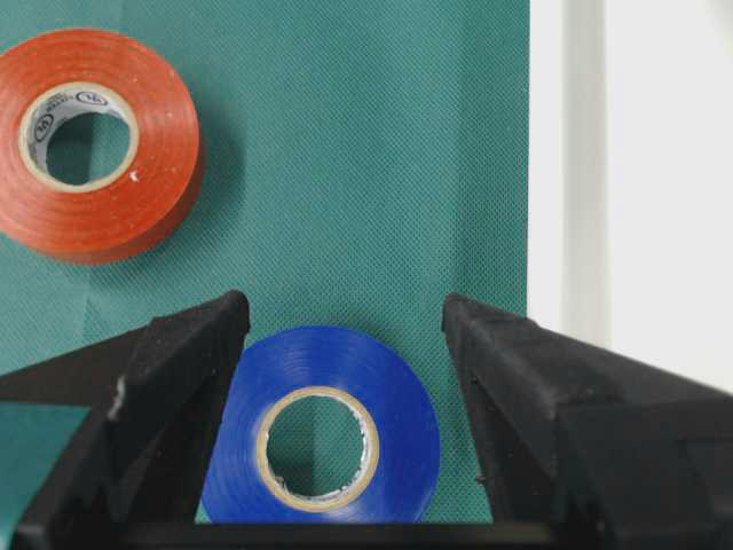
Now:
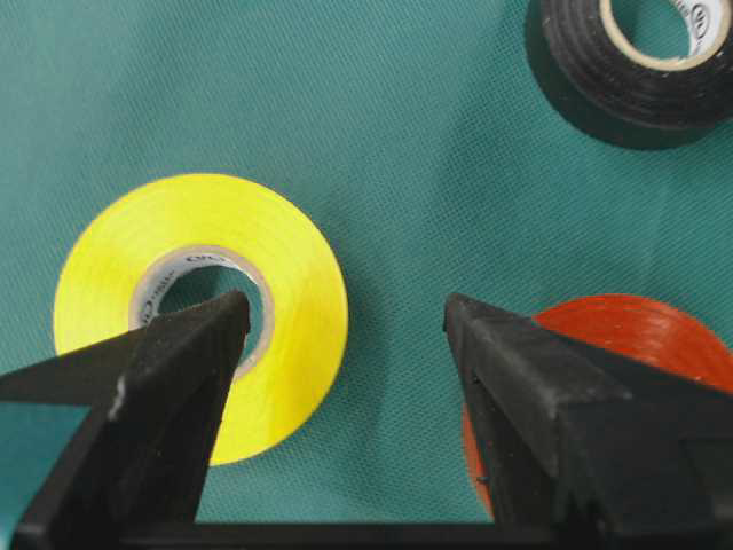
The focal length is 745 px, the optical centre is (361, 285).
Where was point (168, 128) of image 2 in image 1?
out of view
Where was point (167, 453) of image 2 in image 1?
on the gripper
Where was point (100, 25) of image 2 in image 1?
out of view
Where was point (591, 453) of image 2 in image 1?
on the gripper
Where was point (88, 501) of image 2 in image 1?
on the gripper
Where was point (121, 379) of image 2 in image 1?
on the gripper
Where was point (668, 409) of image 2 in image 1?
on the gripper
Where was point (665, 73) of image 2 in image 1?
out of view
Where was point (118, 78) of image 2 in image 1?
out of view
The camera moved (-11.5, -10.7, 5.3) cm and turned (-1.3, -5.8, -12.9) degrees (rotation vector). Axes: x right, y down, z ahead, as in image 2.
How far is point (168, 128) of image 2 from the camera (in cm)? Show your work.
In image 1: out of view, so can't triangulate
Estimated depth ≈ 21.1 cm
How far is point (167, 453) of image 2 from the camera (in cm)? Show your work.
In image 1: it moves with the camera, so can't triangulate
Estimated depth ≈ 12.2 cm
